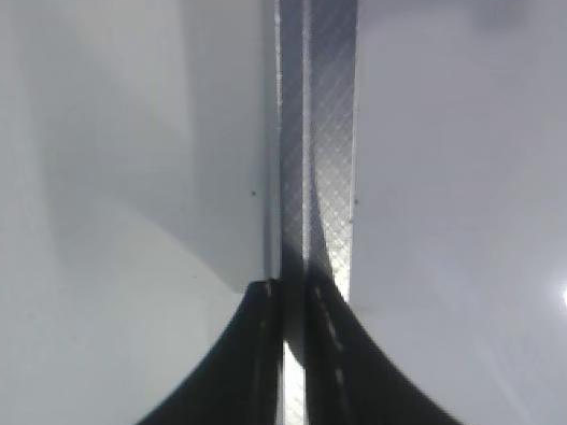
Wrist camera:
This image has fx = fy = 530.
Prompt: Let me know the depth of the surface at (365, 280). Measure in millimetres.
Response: 117

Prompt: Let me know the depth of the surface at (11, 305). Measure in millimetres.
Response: 112

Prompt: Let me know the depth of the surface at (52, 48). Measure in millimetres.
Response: 90

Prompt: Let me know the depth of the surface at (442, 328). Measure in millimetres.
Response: 125

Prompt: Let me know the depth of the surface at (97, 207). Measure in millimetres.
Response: 105

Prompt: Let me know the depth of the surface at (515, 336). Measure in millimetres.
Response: 128

